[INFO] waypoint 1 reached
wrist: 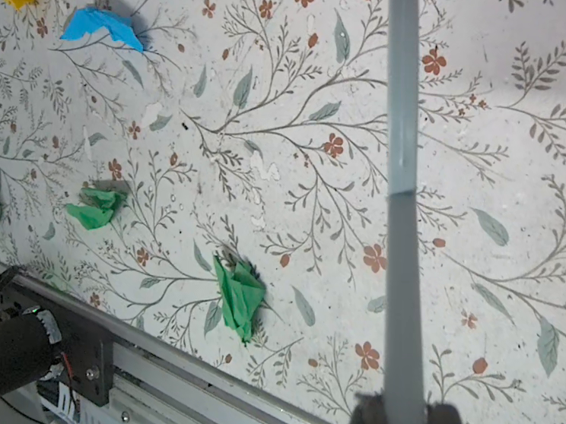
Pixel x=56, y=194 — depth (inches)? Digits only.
23.0
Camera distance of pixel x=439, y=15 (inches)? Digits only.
10.6
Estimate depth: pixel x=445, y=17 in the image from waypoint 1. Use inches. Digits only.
10.5
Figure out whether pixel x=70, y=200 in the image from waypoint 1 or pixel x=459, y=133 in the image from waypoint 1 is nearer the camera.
pixel x=459, y=133 in the image from waypoint 1
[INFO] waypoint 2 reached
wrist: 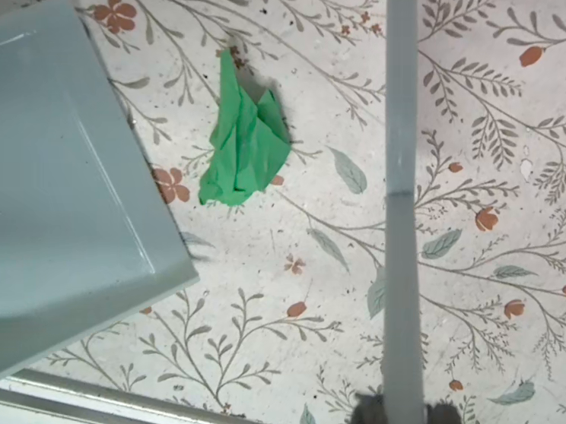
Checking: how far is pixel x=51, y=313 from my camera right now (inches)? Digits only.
11.5
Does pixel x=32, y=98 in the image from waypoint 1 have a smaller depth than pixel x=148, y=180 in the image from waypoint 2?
no
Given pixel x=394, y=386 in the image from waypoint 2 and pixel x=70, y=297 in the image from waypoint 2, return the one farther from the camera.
pixel x=70, y=297 in the image from waypoint 2
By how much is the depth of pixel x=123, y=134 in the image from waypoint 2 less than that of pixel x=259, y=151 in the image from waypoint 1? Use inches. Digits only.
5.3
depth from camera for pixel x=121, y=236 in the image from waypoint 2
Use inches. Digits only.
10.8
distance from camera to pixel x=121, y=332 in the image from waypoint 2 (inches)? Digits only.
11.8
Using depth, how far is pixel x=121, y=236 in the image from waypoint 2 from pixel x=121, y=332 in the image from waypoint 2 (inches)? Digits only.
2.1
